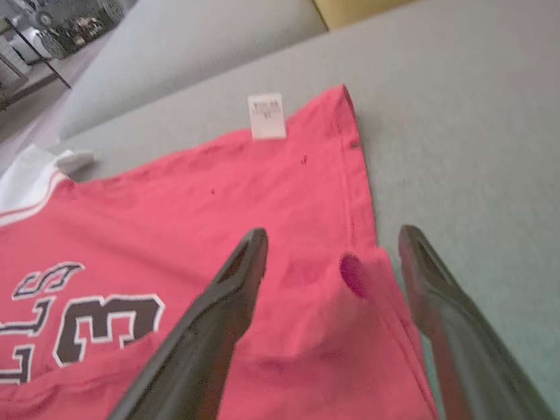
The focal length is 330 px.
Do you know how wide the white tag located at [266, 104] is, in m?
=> ~0.025 metres
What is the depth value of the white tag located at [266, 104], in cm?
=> ~25.1 centimetres
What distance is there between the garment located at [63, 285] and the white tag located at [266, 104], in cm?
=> ~19.9 centimetres
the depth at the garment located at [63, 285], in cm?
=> ~23.5 centimetres
